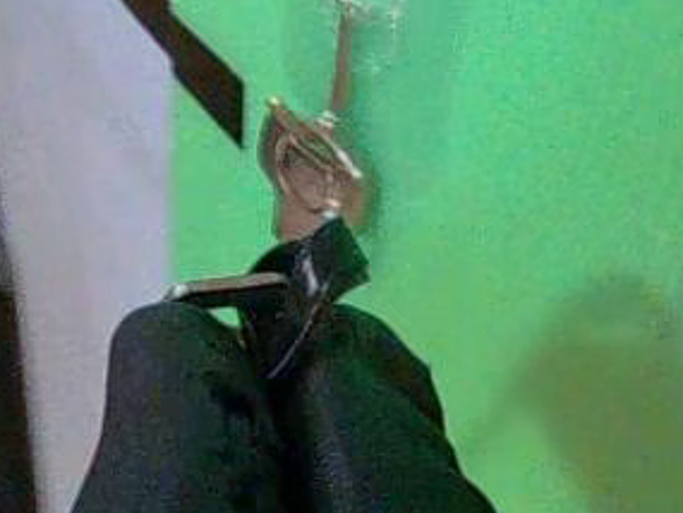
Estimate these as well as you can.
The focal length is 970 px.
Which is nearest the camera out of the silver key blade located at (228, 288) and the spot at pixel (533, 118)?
The silver key blade located at (228, 288).

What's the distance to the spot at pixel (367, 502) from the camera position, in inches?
3 in.

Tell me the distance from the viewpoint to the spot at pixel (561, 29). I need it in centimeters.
13 cm.

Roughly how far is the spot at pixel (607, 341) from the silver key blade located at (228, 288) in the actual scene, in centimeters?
6 cm.

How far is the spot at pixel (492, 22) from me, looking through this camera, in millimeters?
146 mm.

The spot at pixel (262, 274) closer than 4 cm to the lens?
No.

